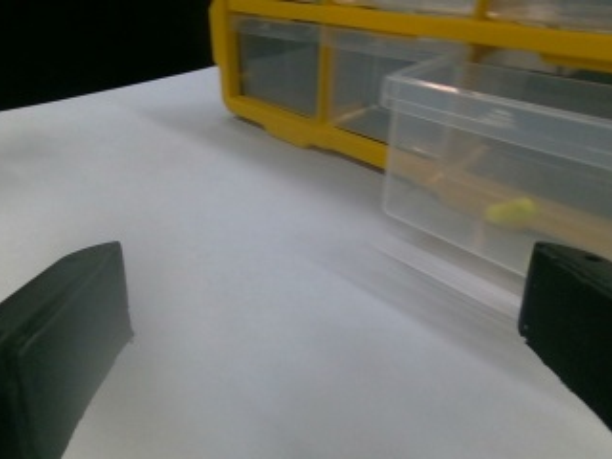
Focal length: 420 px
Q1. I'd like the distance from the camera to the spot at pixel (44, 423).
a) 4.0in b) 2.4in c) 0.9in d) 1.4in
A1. b

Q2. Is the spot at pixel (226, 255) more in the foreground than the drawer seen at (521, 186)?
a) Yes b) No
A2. b

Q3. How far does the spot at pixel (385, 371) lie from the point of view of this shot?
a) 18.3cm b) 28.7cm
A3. a

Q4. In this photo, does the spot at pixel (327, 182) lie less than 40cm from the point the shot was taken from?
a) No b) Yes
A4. b

